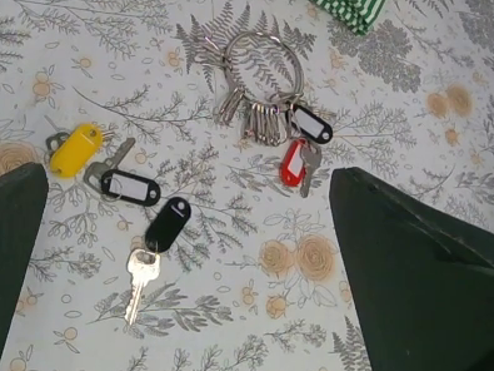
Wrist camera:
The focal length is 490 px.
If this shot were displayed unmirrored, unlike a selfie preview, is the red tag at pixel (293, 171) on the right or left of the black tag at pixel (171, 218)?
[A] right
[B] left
A

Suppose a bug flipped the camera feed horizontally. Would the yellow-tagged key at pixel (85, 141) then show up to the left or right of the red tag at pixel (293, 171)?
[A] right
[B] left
A

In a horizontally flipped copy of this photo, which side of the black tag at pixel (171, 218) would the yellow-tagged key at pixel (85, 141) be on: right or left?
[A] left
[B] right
B

